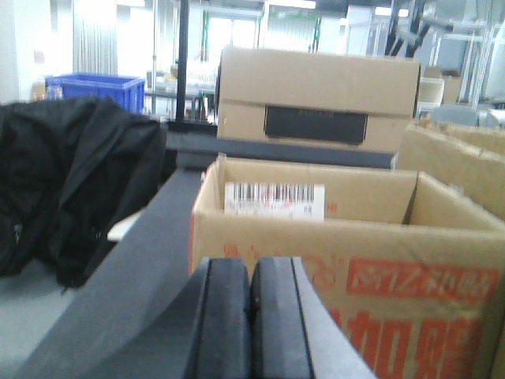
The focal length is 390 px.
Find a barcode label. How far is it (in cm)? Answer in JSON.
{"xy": [274, 201], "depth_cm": 38.6}
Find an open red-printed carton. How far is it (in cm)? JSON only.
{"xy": [410, 300], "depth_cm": 24.4}
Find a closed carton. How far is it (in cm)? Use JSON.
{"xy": [316, 95], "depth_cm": 95.6}
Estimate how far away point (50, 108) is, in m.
1.051
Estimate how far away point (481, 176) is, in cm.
31.5
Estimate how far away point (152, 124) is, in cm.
106.5
